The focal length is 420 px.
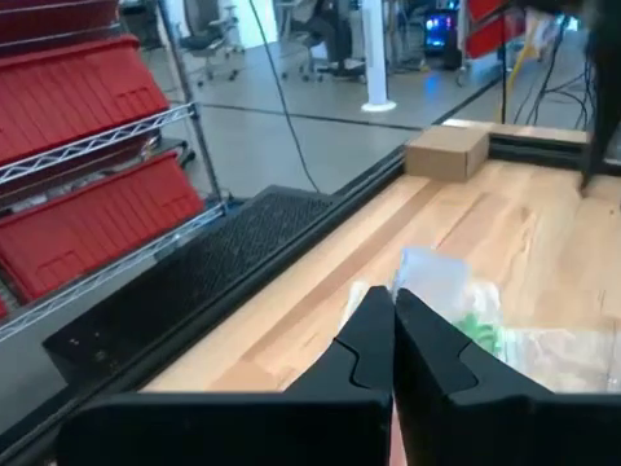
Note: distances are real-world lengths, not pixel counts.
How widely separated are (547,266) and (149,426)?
0.49 metres

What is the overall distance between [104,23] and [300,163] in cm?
168.5

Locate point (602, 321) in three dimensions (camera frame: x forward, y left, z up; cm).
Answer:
(36.3, -27.2, -8.3)

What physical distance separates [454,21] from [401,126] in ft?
5.88

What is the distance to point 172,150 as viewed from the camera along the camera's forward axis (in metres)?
1.38

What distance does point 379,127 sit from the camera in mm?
3162

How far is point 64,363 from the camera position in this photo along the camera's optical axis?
660 mm

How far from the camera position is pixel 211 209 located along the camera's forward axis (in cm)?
141.0

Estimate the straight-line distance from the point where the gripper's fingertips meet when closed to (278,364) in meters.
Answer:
0.30

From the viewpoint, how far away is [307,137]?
3.17 meters

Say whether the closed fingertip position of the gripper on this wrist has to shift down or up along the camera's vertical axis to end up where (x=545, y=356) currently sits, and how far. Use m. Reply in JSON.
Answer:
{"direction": "down", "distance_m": 0.087}

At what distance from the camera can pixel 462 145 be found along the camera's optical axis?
63.2 cm

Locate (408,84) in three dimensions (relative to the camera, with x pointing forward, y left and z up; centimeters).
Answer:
(413.2, -98.2, 148.7)

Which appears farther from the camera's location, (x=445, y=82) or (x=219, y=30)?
(x=219, y=30)

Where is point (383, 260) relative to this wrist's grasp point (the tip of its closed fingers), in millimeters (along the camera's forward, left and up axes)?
(391, -68, -13)

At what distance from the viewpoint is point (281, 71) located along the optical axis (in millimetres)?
5121

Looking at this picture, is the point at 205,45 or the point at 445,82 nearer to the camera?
the point at 445,82

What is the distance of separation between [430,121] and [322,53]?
2205 millimetres

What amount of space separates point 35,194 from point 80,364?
2.255 ft

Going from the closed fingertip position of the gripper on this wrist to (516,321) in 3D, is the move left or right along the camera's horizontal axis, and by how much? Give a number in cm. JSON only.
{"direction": "right", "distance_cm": 17.6}

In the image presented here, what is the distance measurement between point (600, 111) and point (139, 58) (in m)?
1.24

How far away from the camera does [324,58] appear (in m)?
4.76

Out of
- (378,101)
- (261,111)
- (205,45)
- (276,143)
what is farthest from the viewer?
(205,45)

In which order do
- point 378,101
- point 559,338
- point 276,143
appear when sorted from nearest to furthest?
point 559,338, point 276,143, point 378,101

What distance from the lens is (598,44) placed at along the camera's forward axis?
17.8 centimetres

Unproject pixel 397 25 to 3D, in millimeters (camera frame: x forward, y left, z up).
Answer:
(4547, -966, 2292)
